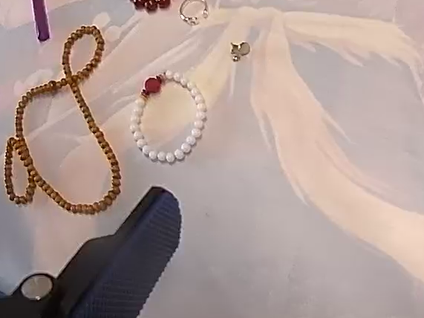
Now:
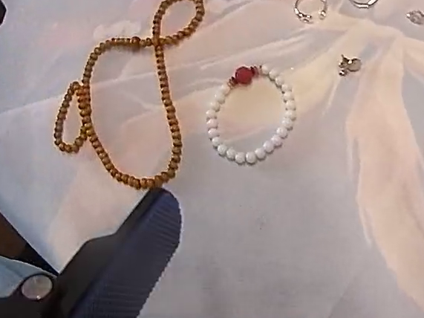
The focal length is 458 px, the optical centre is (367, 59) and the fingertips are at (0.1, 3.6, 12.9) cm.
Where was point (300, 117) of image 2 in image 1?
[210, 108]
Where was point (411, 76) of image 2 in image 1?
[296, 45]
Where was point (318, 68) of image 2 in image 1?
[214, 61]
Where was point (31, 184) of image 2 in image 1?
[1, 245]
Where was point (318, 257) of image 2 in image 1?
[264, 227]
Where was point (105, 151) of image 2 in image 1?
[54, 190]
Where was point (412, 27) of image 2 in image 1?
[286, 2]
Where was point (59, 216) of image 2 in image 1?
[33, 264]
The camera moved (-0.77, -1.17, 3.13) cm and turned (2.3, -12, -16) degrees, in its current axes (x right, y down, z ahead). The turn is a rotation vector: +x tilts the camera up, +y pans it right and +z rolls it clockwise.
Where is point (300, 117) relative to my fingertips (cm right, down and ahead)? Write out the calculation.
Match in image 1: (210, 108)
Lens distortion: small
Corrected for the turn = (210, 108) rotated by (-2.3, 12, 16) degrees = (301, 93)
Shift in y = 93 − 117 = -24 px
Pixels from centre = 93 − 59 = 34 px
Depth = (focal length × move down − pixels from centre × move ahead) / shift = (458 × (-1.17) − 34 × 3.13) / (-24) = (-535.86 − 106.42) / (-24) = -642.28 / (-24) = 26.8 cm
Right of the camera = (x − centre x) × depth / focal length = (300 − 367) × 26.8 / 458 = -3.9 cm
Down from the camera = (y − centre y) × depth / focal length = (117 − 59) × 26.8 / 458 = 3.4 cm
Offset = (right, down, depth) − fingertips = (-3.9, 3.4, 26.8) − (0.1, 3.6, 12.9) = (-4.0, -0.2, 13.9) cm
Is that point where the fingertips would close? no
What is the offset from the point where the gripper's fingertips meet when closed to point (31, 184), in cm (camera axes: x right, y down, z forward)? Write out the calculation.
Match in image 1: (1, 245)
Lens distortion: too large to triangulate
Depth by eye ≈ 22.9 cm
Right of the camera ≈ -21.8 cm
Down from the camera ≈ 8.1 cm
Offset = (right, down, depth) − fingertips = (-21.8, 8.1, 22.9) − (0.1, 3.6, 12.9) = (-21.9, 4.5, 10.0) cm
Is that point where the fingertips would close? no
